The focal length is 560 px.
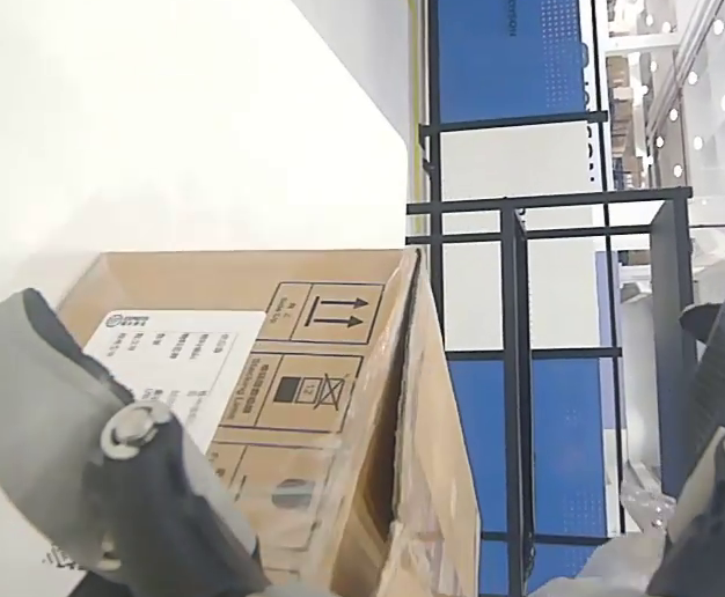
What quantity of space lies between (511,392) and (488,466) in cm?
201.3

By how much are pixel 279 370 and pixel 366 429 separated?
38 mm

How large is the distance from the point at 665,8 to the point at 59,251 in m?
5.652

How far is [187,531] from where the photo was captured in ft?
0.245

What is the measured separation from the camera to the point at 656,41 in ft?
14.810

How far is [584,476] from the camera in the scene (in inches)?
116.63

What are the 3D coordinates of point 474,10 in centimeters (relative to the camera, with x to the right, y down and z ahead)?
(67.6, -178.5, 327.9)

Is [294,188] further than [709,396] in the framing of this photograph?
Yes

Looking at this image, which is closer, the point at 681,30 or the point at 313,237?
the point at 313,237

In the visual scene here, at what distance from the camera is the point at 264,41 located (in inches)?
17.23

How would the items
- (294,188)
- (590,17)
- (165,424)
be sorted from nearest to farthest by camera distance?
(165,424) < (294,188) < (590,17)

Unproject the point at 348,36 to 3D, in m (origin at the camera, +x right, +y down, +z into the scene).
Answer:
(-0.066, -1.101, 2.312)

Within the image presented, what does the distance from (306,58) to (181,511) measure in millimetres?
503

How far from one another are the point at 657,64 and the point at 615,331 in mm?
3199

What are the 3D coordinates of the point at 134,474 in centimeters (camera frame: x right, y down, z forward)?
(-3.0, 2.3, 7.9)

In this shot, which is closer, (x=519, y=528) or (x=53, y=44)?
(x=53, y=44)

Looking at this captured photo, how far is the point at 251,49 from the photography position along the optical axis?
422 millimetres

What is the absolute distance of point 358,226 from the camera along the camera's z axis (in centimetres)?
64.3

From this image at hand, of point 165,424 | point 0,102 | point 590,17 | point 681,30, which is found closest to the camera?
point 165,424

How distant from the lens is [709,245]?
4.961 m

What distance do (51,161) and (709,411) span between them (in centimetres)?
27.5

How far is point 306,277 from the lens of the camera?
0.701 ft

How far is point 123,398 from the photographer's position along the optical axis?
9.2 cm
